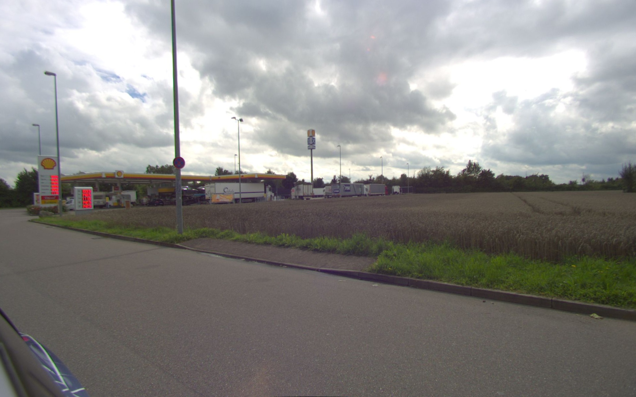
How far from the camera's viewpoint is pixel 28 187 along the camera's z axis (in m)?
78.5

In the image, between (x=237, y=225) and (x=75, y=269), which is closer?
(x=75, y=269)

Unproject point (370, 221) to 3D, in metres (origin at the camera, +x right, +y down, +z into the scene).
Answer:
(1.62, 0.65, 9.39)

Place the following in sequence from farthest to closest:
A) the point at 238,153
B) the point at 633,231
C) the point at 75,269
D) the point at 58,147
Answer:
1. the point at 238,153
2. the point at 58,147
3. the point at 75,269
4. the point at 633,231

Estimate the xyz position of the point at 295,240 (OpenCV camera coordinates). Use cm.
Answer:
(-47, 115, 916)

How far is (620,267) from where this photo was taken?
16.0 ft

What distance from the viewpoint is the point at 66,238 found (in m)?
14.8

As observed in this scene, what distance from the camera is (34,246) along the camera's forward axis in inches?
472

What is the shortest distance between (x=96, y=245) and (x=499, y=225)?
1287 centimetres

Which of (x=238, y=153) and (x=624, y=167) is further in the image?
(x=624, y=167)

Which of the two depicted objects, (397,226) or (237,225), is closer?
(397,226)

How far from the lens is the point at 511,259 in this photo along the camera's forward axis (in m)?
5.87

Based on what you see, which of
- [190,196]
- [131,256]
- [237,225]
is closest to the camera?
[131,256]

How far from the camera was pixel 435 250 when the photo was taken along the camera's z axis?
21.7 feet

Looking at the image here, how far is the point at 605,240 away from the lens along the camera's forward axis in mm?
5493

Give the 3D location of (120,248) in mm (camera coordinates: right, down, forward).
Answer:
(-6432, 1653, 11024)

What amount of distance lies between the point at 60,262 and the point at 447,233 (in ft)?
31.2

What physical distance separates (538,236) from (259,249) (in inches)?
251

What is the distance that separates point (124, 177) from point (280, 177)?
2897 cm

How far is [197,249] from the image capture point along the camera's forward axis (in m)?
10.0

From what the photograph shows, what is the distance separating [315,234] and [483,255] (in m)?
4.38

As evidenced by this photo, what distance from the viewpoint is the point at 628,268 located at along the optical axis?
4.83 metres

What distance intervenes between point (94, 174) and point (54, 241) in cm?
4679
